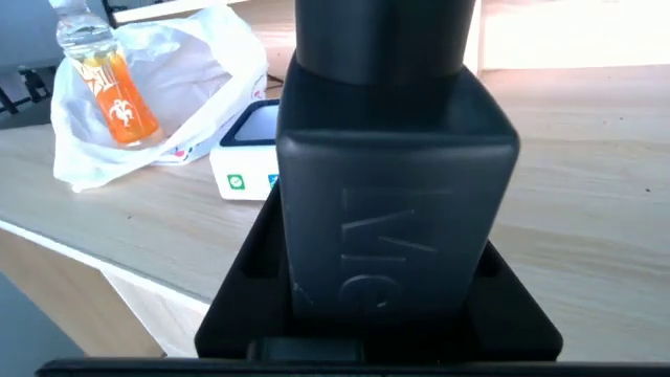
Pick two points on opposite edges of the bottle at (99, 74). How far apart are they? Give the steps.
Actual span ≈ 6.0 cm
Endpoints: (86, 82), (125, 60)
Span in pixels = √((125 − 86)² + (82 − 60)²) = 45 px
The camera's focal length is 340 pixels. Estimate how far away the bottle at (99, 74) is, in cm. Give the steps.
Depth = focal length × actual span ÷ span in pixels = 340 × 6.0 ÷ 45 = 45.3 cm
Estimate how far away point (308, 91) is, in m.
0.060
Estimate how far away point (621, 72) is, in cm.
42.6
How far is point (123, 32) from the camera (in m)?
0.528
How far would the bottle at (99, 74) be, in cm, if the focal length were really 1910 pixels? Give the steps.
Depth = focal length × actual span ÷ span in pixels = 1910 × 6.0 ÷ 45 = 254.7 cm
